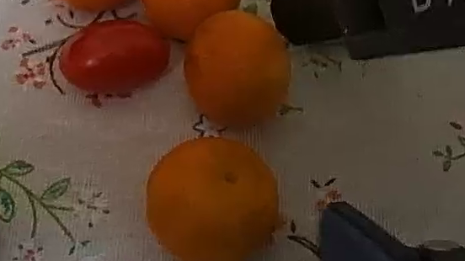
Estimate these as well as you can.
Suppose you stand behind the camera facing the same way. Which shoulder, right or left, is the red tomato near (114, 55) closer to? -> left
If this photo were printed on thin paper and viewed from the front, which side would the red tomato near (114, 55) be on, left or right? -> left
